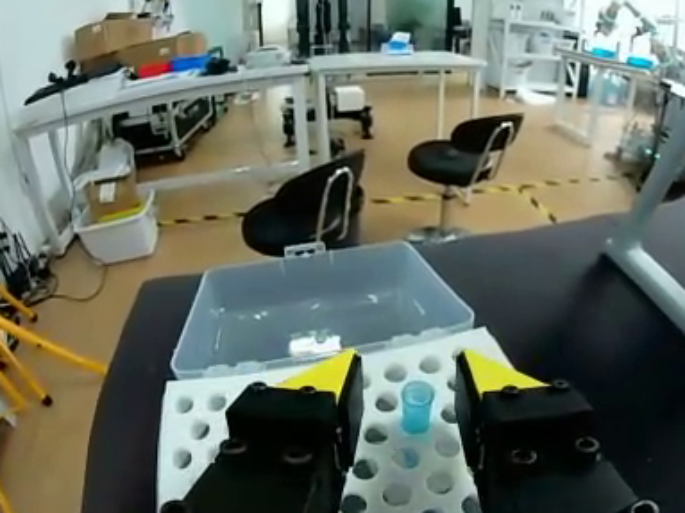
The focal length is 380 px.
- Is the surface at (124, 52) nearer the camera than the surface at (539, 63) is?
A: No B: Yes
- B: Yes
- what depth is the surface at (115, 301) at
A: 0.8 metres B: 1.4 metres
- B: 1.4 metres
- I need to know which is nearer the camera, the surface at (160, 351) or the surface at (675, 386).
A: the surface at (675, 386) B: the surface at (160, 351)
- A: the surface at (675, 386)
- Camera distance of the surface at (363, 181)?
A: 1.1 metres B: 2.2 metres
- B: 2.2 metres
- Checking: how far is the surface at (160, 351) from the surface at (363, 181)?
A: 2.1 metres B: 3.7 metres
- A: 2.1 metres
